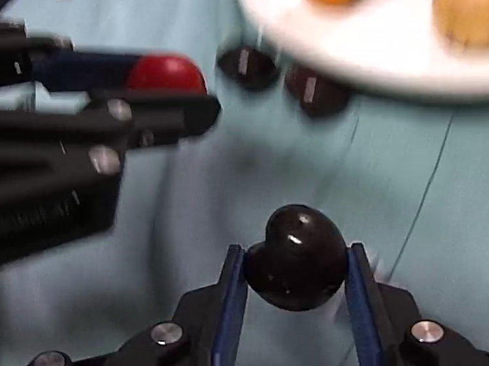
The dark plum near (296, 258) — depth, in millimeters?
106 millimeters
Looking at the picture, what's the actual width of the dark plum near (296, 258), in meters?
0.026 meters
